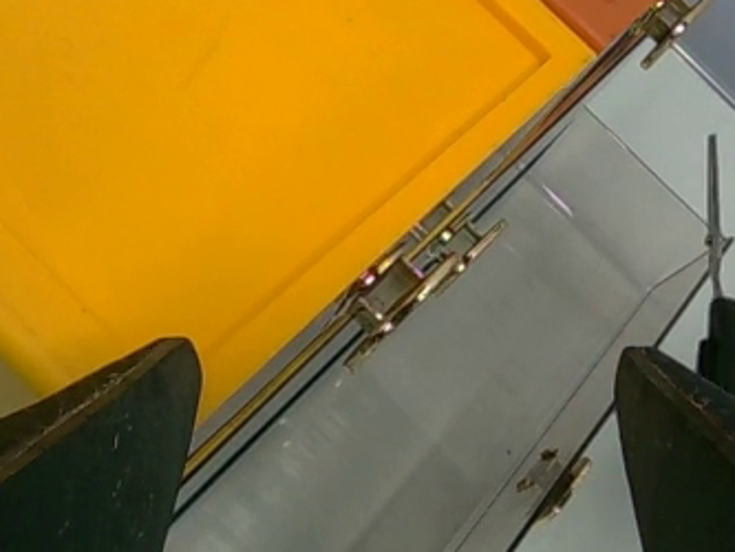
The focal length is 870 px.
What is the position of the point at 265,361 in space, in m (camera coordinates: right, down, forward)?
(-0.019, 0.016, 0.167)

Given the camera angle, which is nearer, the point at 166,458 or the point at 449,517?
the point at 166,458

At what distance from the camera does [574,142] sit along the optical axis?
1.763ft

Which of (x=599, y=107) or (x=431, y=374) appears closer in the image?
(x=431, y=374)

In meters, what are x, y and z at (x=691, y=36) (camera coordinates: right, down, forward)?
(0.253, -0.187, 0.650)

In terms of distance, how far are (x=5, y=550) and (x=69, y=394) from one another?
0.032m

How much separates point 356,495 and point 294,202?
0.245 meters

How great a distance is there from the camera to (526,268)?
19.11 inches

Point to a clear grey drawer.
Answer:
[402, 491]

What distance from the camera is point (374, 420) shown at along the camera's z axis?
420 millimetres

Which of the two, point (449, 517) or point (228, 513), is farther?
point (449, 517)

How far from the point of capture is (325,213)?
188 mm

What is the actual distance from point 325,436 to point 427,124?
23.2cm

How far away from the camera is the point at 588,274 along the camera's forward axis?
49.8 centimetres

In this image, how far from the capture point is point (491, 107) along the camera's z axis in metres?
0.216

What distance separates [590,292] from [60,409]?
0.417 metres

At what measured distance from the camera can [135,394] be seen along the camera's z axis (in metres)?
0.126

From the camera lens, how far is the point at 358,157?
197mm
